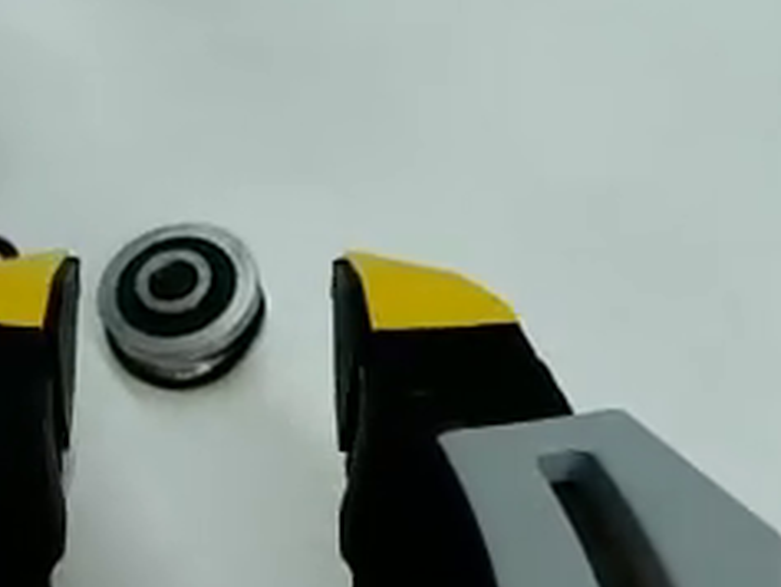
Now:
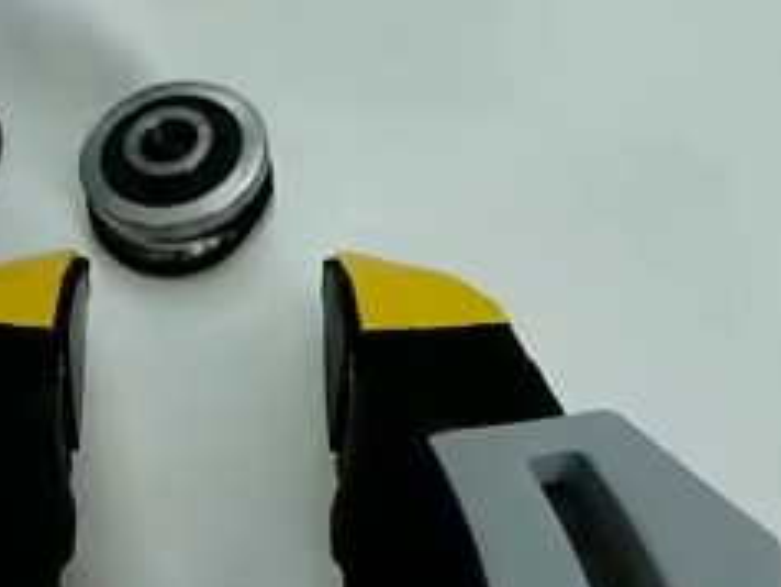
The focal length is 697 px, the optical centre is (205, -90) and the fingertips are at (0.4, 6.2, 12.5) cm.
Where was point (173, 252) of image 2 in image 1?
[179, 369]
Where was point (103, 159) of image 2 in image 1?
[117, 295]
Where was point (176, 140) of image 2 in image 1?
[179, 280]
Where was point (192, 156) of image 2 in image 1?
[194, 295]
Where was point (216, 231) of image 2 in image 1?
[217, 354]
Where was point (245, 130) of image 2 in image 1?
[239, 268]
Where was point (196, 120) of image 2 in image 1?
[196, 262]
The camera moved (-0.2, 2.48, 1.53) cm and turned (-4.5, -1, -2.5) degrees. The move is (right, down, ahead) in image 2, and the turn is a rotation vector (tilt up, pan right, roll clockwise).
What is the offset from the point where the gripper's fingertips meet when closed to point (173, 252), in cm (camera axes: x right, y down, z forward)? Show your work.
Match in image 1: (179, 369)
Lens distortion: too large to triangulate
Estimated depth ≈ 13.2 cm
Right of the camera ≈ -0.7 cm
Down from the camera ≈ 7.1 cm
Offset = (right, down, depth) - fingertips = (-0.7, 7.1, 13.2) - (0.4, 6.2, 12.5) = (-1.1, 0.9, 0.7) cm
If I closed now, would that point be between the fingertips? maybe
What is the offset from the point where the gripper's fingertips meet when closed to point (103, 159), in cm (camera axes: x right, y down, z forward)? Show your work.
Match in image 1: (117, 295)
Lens distortion: too large to triangulate
Estimated depth ≈ 14.5 cm
Right of the camera ≈ -2.2 cm
Down from the camera ≈ 5.5 cm
Offset = (right, down, depth) - fingertips = (-2.2, 5.5, 14.5) - (0.4, 6.2, 12.5) = (-2.6, -0.7, 2.0) cm
If I closed now, would that point be between the fingertips? no
